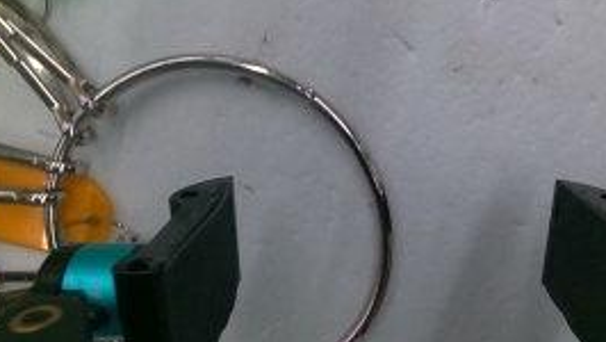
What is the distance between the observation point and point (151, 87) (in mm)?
129

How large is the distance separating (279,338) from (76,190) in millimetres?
66

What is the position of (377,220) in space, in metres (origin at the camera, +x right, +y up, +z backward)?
(0.019, -0.012, -0.121)

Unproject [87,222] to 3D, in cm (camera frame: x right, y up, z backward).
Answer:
(-5.6, -1.4, -13.5)

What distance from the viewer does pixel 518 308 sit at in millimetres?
116

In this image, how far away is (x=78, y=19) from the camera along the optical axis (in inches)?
5.17

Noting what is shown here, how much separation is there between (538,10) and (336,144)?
0.055 m

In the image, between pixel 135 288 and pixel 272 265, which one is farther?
pixel 272 265

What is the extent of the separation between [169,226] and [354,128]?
0.181 ft

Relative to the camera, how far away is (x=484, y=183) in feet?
0.376

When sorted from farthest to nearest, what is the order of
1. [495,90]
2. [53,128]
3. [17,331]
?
[53,128] → [495,90] → [17,331]

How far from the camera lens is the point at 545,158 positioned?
0.111 meters

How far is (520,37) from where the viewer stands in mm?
109

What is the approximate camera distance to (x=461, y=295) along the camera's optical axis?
4.68 inches

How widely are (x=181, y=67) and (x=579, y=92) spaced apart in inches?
3.73

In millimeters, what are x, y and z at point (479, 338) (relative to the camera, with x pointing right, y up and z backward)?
(44, -42, -119)

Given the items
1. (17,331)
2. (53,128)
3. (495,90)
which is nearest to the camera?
(17,331)

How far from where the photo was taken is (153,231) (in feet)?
0.439

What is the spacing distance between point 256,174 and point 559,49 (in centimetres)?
7.7

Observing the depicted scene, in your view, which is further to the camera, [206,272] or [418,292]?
[418,292]

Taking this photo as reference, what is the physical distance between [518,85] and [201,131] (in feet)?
0.254

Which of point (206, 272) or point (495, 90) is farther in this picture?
point (495, 90)

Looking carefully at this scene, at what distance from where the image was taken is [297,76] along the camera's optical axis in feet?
0.398
